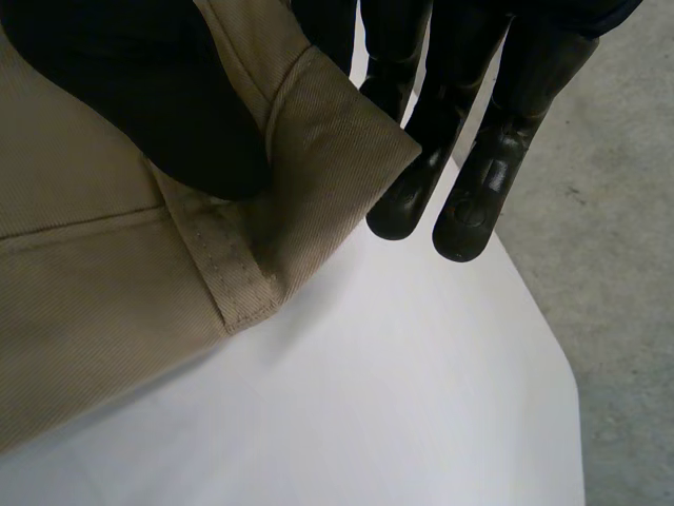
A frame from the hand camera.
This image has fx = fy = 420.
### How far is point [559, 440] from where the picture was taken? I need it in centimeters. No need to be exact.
42

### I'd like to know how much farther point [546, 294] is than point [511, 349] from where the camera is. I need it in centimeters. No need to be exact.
16

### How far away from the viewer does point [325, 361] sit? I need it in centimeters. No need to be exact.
20

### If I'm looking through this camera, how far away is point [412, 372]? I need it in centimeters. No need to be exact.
25

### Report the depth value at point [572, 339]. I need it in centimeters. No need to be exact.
57

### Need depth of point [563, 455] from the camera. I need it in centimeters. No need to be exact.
41

